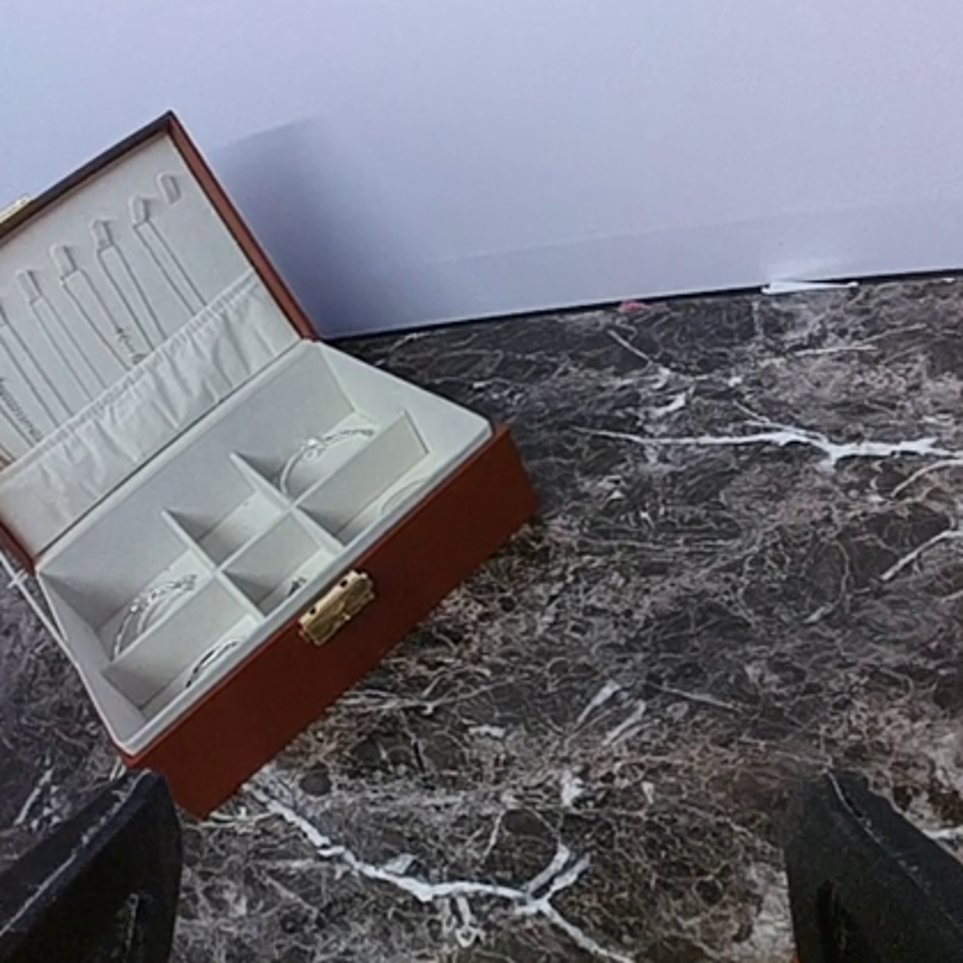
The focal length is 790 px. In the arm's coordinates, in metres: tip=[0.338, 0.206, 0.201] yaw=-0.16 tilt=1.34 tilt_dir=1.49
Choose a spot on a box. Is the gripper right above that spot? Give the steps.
Box: pixel (237, 509)
Spot straight below the gripper: below the image
Offset right in the image ≈ -0.217 m
Offset up in the image ≈ 0.292 m
Image right, in the arm's axes = (cos(yaw), sin(yaw)) = (cos(-0.16), sin(-0.16)) = (0.987, -0.159)
Image up, in the arm's axes = (-sin(yaw), cos(yaw)) = (0.159, 0.987)
Move = offset right × image right + offset up × image up = -0.217 × (0.987, -0.159) + 0.292 × (0.159, 0.987) = (-0.168, 0.323) m
Target = tip + move = (0.338, 0.206) + (-0.168, 0.323) = (0.170, 0.529) m
Length of the move = √((-0.168)² + 0.323²) = 0.364 m
Lined up (within 0.02 m)? 0.364 ≥ 0.02, so no
